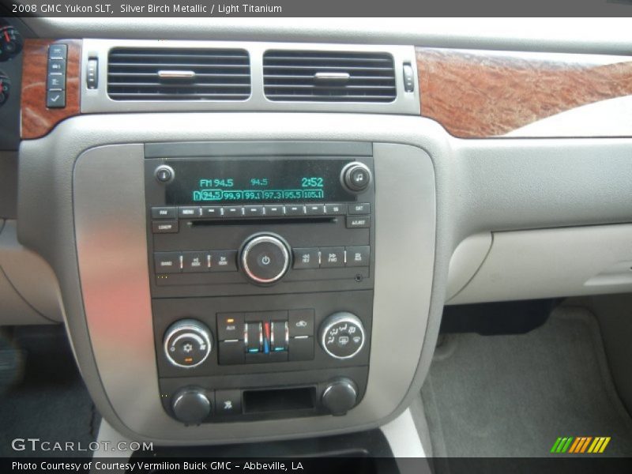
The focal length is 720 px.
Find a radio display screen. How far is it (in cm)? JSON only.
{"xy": [255, 182], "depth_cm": 65.1}
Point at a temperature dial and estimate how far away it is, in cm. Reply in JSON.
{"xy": [187, 343], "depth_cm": 66.0}
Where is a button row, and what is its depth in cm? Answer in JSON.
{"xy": [259, 210], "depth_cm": 65.2}
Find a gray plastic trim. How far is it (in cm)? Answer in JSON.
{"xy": [256, 73], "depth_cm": 66.4}
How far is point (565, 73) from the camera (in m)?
0.741
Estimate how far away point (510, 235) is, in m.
0.774
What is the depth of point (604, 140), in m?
0.757
